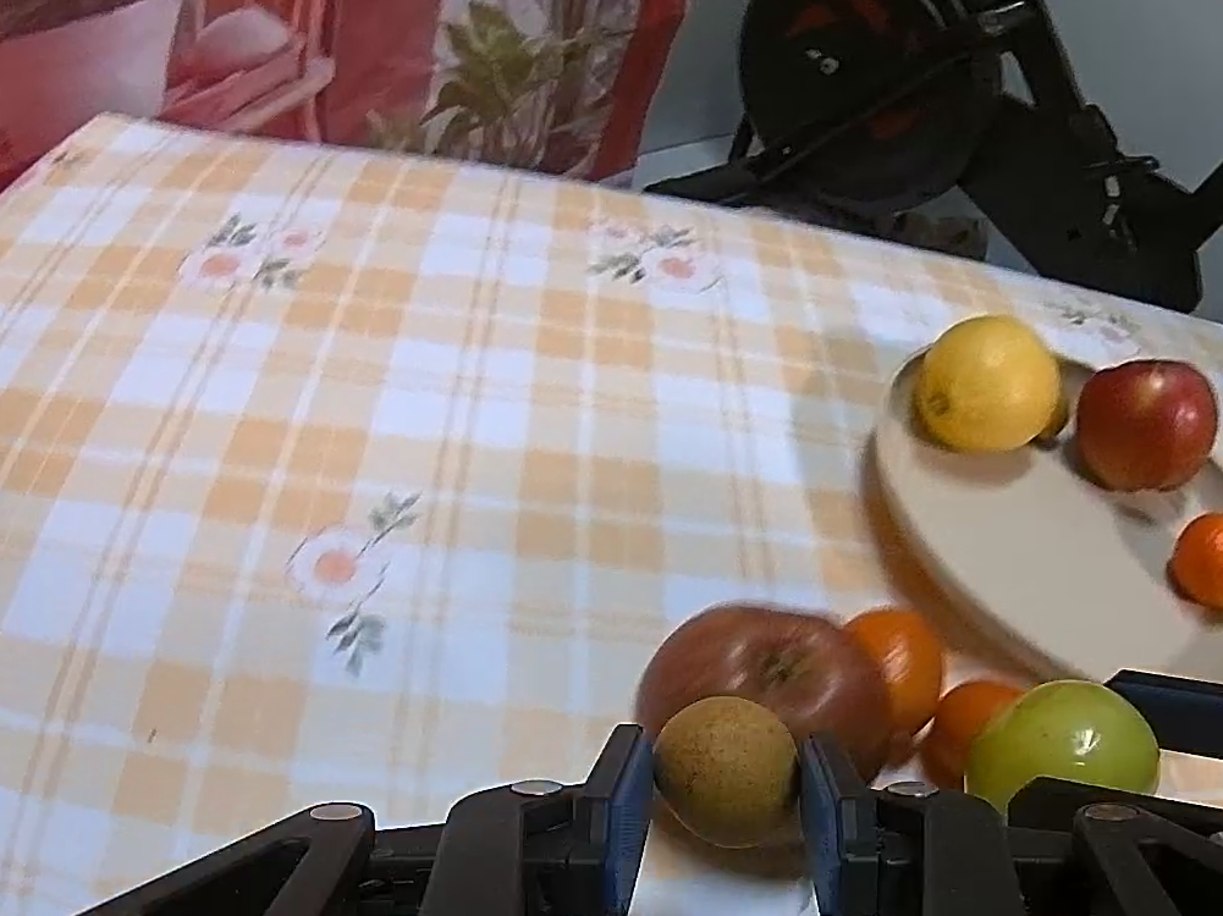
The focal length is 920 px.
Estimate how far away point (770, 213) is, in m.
1.528
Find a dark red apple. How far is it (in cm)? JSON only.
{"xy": [1150, 419], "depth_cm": 35.4}
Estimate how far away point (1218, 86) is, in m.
1.172
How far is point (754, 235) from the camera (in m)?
0.471
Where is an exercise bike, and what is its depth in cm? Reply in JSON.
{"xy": [877, 44], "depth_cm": 123.9}
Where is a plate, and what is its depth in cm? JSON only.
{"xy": [1061, 562], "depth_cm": 34.8}
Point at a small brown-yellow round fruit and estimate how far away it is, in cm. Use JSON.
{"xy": [722, 750], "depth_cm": 15.2}
